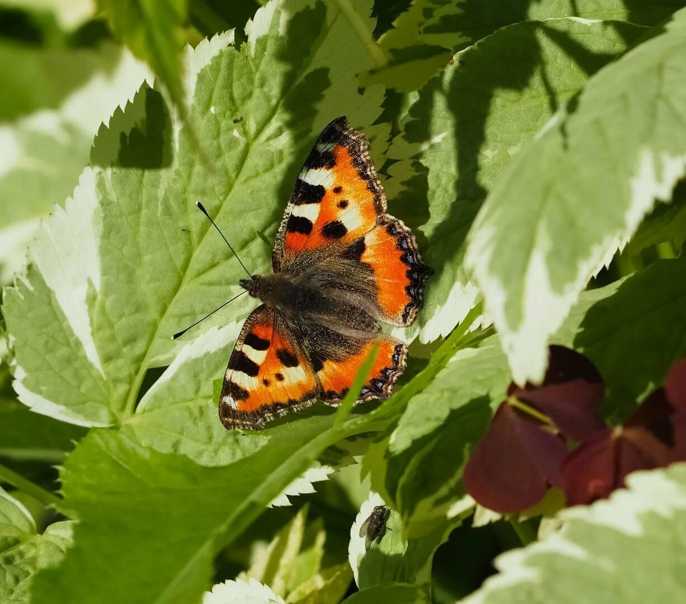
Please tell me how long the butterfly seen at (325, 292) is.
about 4.9 cm
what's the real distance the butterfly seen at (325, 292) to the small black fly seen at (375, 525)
about 4.3 cm
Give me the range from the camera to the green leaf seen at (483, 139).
about 16.4 cm
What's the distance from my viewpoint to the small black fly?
about 17.3 cm
